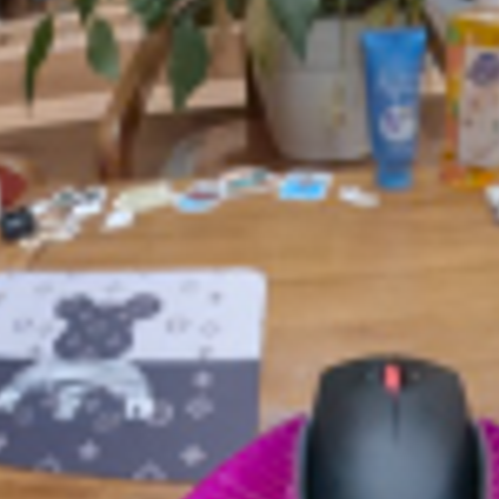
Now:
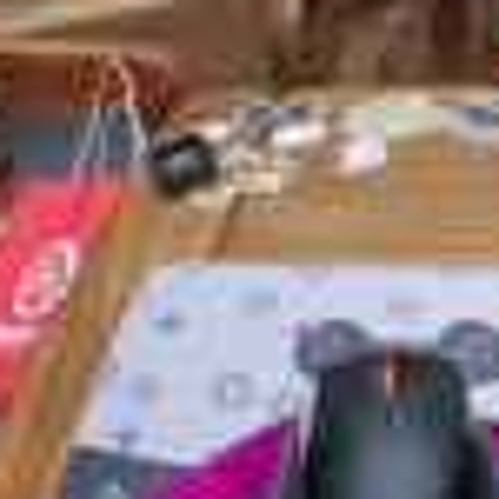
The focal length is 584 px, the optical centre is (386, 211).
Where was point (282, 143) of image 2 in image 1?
[76, 214]
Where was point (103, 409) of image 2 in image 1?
out of view
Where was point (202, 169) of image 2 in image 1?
[28, 227]
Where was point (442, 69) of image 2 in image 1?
hidden
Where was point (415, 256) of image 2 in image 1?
[129, 267]
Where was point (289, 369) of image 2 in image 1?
[50, 316]
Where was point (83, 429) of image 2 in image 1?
out of view
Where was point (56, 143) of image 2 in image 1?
out of view
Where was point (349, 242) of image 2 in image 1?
[96, 263]
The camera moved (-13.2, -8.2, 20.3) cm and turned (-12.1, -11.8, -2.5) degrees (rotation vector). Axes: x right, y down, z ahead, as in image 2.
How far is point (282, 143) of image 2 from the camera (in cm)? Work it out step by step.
Match in image 1: (76, 214)
Lens distortion: too large to triangulate
Depth by eye ≈ 36.9 cm
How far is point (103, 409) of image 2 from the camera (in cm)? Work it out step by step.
Match in image 1: out of view, so can't triangulate
Depth by eye ≈ 21.6 cm
